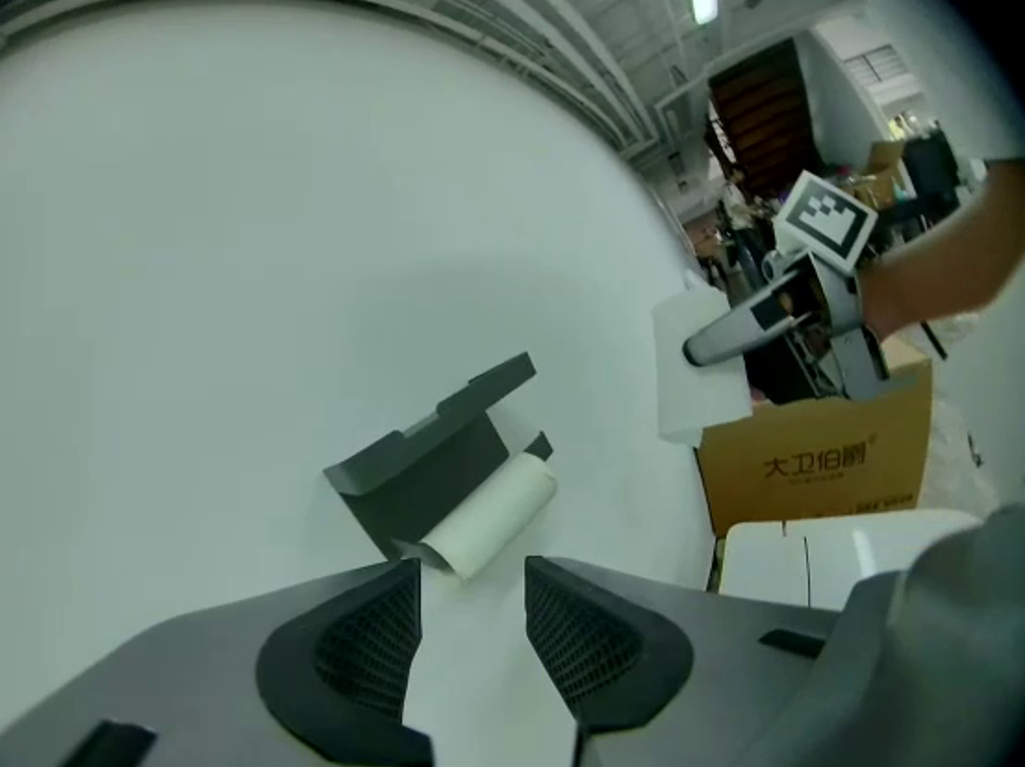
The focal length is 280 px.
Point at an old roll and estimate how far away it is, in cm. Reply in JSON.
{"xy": [488, 515], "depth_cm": 22.4}
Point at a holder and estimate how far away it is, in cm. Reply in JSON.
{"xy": [430, 464], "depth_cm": 25.0}
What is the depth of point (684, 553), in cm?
69.6
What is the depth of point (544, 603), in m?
0.084
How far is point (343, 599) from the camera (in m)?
0.060
